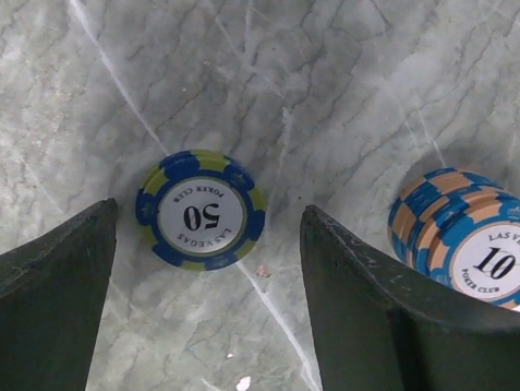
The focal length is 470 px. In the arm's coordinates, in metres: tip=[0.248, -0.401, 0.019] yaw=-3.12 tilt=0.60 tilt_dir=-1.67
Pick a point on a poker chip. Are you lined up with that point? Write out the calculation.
Poker chip: at (200, 202)
Going straight down, the gripper lands at: (207, 210)
Offset right in the image ~ -0.002 m
Offset up in the image ~ 0.002 m
Image right, in the arm's axes = (cos(yaw), sin(yaw)) = (cos(-3.12), sin(-3.12)) = (-1.000, -0.022)
Image up, in the arm's axes = (-sin(yaw), cos(yaw)) = (0.022, -1.000)
Move = offset right * image right + offset up * image up = -0.002 * (-1.000, -0.022) + 0.002 * (0.022, -1.000) = (0.002, -0.002) m
Goal = tip + move = (0.248, -0.401) + (0.002, -0.002) = (0.250, -0.403) m
Distance to move = sqrt(0.002**2 + (-0.002)**2) = 0.003 m
Lined up (within 0.02 m)? 0.003 < 0.02, so yes
